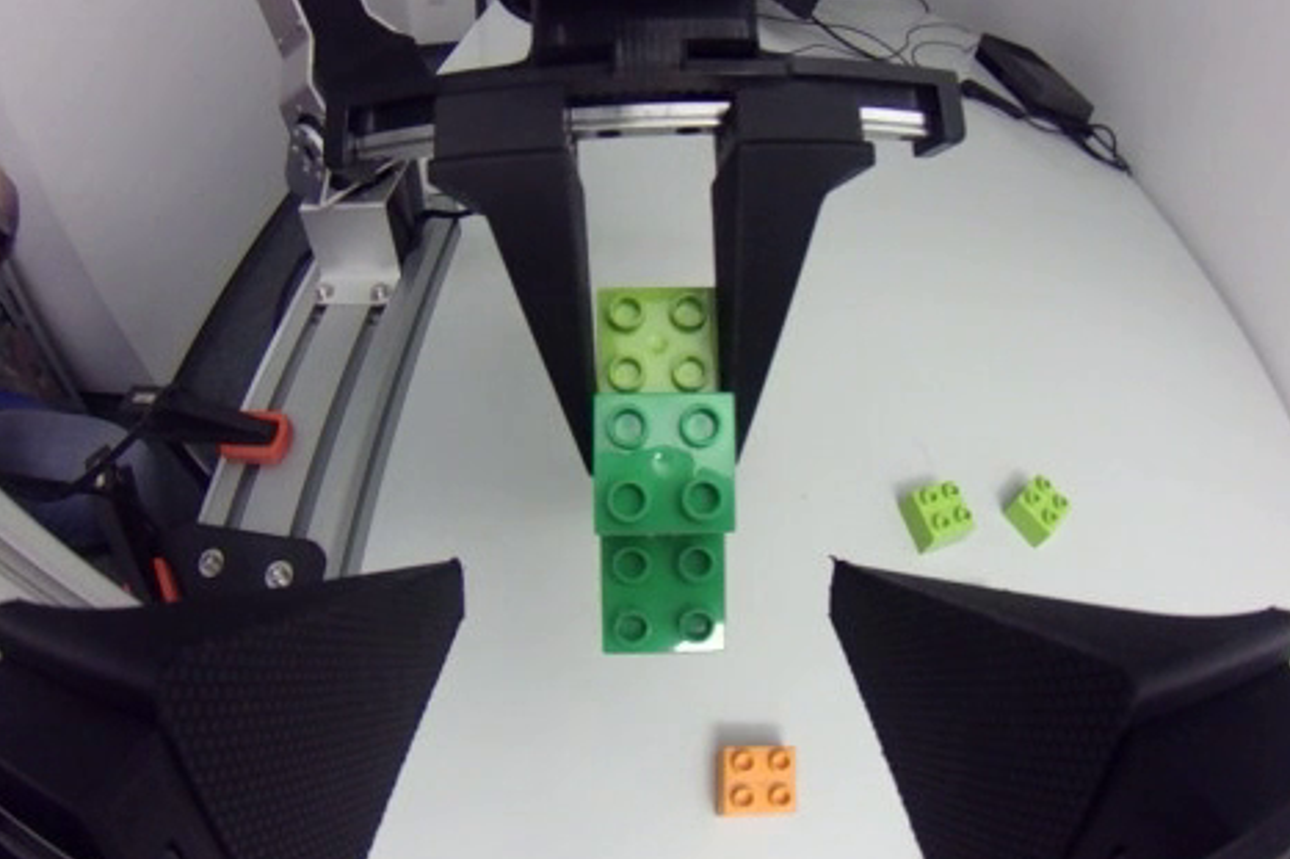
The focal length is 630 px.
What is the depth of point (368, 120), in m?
0.134
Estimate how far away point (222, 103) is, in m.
1.122
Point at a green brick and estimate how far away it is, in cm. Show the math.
Location: (664, 575)
Endpoints: (604, 596), (722, 592)
Size in pixels = sqrt((722 - 604)^2 + (596 - 592)^2) = 118 px
Real size: about 2.8 cm
Depth = focal length * real size / size in pixels = 630 * 2.8 / 118 = 14.9 cm
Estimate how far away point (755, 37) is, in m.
0.118
